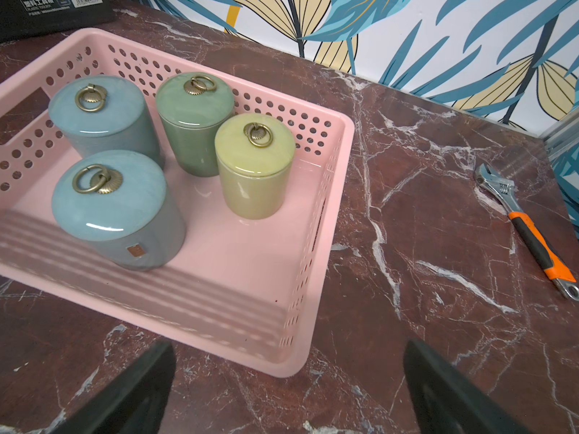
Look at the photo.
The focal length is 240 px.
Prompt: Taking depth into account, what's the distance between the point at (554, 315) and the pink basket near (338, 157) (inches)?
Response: 13.0 inches

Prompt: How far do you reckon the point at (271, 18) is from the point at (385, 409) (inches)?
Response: 23.1 inches

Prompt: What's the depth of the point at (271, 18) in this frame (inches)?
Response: 18.2 inches

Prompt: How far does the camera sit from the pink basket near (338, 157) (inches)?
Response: 10.0 inches

